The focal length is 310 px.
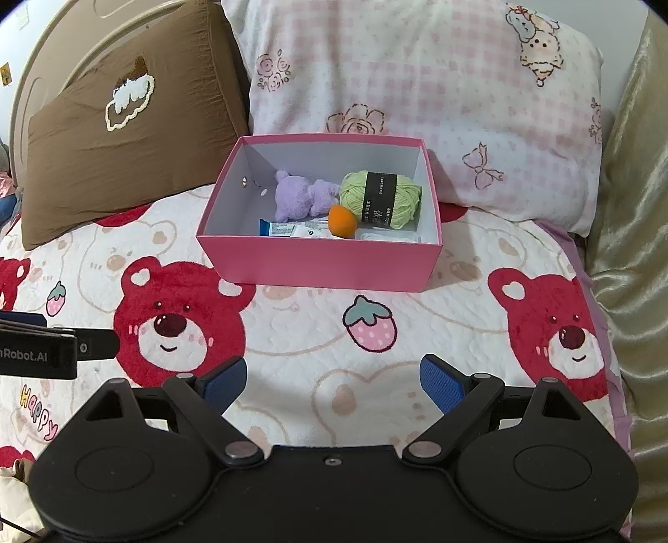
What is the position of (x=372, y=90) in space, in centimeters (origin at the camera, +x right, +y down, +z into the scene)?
(6.0, -30.6, 40.5)

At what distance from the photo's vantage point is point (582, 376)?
31.6 centimetres

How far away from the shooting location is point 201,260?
45.0cm

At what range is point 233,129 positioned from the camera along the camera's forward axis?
0.475m

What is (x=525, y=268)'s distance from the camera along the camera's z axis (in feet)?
1.372

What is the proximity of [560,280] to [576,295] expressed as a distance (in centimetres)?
3.7

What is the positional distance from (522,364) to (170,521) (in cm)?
41.4

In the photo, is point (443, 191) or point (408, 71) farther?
point (443, 191)

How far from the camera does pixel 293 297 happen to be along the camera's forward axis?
0.417 m

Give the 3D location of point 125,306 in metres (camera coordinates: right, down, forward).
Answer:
(-0.325, 0.027, 0.409)

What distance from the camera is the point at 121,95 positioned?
1.294ft

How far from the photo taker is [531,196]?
42.1cm

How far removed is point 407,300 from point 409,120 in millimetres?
282

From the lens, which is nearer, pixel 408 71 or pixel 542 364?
pixel 542 364

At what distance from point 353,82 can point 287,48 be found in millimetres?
118

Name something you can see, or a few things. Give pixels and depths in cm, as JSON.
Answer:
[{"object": "bed blanket", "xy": [300, 334], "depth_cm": 38.8}, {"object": "pink box", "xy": [321, 263], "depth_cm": 36.9}]

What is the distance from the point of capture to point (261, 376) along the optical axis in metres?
0.358

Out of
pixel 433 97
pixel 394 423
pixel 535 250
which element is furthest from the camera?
pixel 535 250
